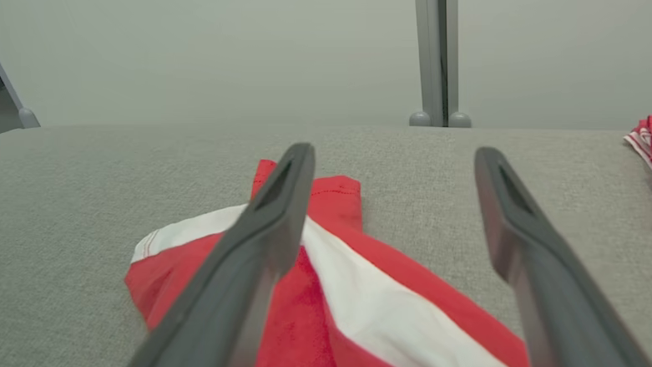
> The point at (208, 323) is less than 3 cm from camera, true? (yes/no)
no
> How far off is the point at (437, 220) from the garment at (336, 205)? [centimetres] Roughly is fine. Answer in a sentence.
In the real scene, the garment at (336, 205) and the point at (437, 220) are separated by 7 cm, point to point.
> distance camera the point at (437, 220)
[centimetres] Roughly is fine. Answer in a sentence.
Measured from the camera, the point at (437, 220) is 28 cm away.
